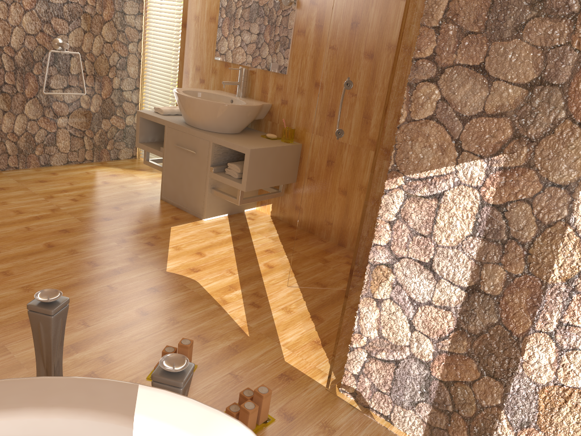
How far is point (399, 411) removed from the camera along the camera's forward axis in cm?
170

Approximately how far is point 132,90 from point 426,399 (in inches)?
141

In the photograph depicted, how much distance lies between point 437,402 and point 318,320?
84cm

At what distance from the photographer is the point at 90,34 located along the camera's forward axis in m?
3.82

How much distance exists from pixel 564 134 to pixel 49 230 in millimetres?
2607

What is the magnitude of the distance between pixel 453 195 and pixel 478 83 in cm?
31

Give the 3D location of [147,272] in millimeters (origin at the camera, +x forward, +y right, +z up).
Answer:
(2553, -724, -278)

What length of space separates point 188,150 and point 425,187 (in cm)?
211

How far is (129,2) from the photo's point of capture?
3975mm

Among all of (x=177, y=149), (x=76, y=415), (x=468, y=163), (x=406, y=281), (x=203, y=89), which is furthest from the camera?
(x=203, y=89)

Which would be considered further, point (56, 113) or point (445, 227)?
point (56, 113)

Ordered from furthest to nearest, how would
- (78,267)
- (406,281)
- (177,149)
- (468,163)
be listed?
(177,149), (78,267), (406,281), (468,163)

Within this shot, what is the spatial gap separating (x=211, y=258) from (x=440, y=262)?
1.59m

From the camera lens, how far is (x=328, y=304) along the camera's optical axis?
2.52 m

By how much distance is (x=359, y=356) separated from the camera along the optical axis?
1.77 metres

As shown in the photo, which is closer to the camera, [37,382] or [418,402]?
[37,382]

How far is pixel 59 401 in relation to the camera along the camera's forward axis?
708 mm

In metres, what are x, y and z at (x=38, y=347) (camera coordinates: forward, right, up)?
(1.38, -0.69, -0.35)

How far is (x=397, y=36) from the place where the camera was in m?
2.22

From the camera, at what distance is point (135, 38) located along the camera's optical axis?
13.5 ft

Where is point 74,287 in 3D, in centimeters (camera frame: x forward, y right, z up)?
(231, -99, -32)

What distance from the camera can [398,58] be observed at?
1487 millimetres

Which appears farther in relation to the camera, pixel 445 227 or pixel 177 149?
pixel 177 149
